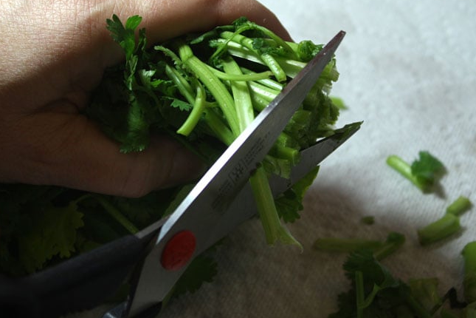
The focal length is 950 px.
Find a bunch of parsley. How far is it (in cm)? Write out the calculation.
Position in the image: (216, 100)
Edges: (116, 66), (327, 135)
Size in pixels = √((327 − 116)² + (135 − 66)²) = 222 px
Physical size ≈ 8.4 cm
Distance from the camera = focal length × physical size ÷ size in pixels = 950 × 8.4 ÷ 222 = 35.9 cm
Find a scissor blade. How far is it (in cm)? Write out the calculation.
Position in the image: (226, 183)
Edges: (124, 316), (341, 32)
Size in pixels = √((341 − 124)² + (316 − 32)²) = 357 px
Physical size ≈ 12.9 cm
Distance from the camera = focal length × physical size ÷ size in pixels = 950 × 12.9 ÷ 357 = 34.3 cm
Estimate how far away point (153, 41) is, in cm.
36.9
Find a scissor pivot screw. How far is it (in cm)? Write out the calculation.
Position in the image: (178, 251)
Edges: (165, 268), (191, 231)
Size in pixels = √((191 − 165)² + (268 − 231)²) = 45 px
Physical size ≈ 1.6 cm
Distance from the camera = focal length × physical size ÷ size in pixels = 950 × 1.6 ÷ 45 = 33.8 cm
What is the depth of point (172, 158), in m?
0.375
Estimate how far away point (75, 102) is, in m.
0.369
